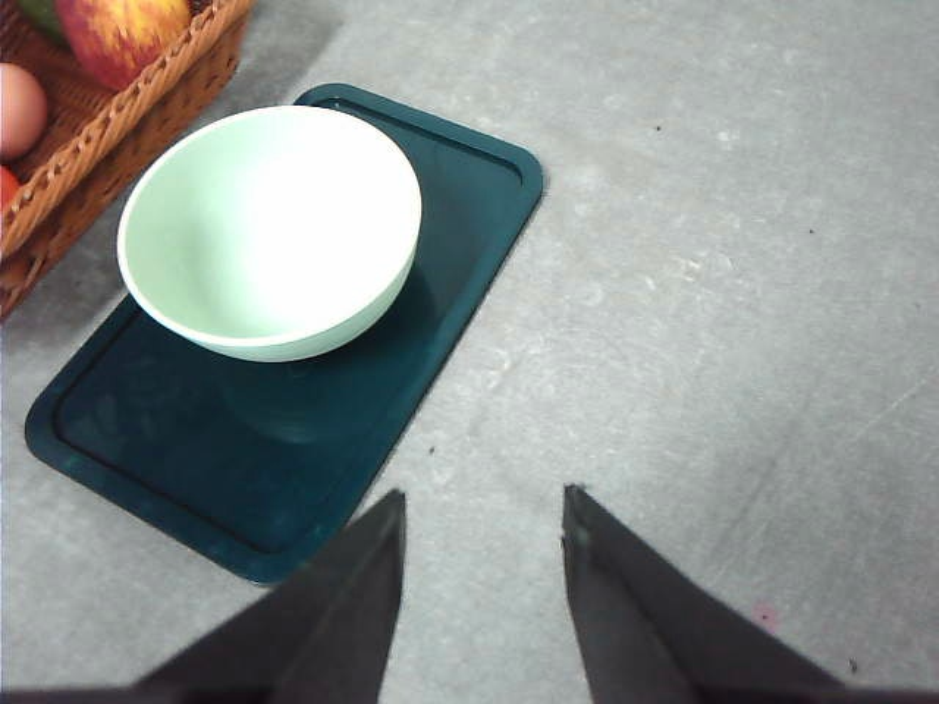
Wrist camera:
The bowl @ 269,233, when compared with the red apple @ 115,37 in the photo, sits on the right.
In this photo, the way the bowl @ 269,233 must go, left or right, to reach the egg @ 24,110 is left.
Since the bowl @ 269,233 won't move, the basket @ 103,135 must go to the right in the image to meet it.
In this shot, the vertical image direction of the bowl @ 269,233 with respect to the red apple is down.
